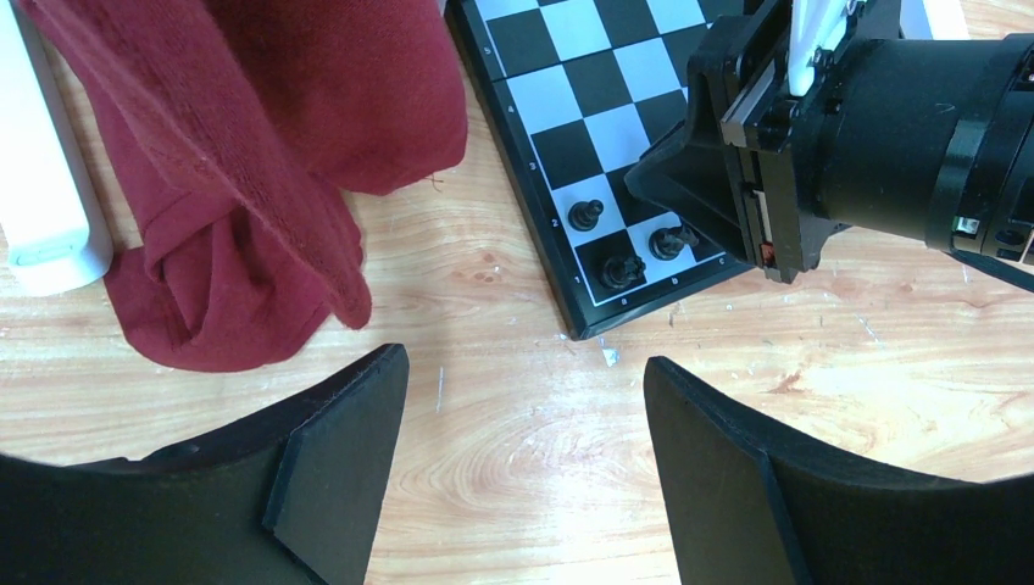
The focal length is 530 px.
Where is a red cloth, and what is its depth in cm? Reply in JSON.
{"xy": [303, 127], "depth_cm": 15.4}
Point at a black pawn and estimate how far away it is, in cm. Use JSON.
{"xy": [626, 267], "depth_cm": 26.9}
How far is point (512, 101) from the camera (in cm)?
27.5
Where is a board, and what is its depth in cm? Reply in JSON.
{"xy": [576, 61], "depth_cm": 28.4}
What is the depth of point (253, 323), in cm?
22.2
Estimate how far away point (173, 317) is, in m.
0.228
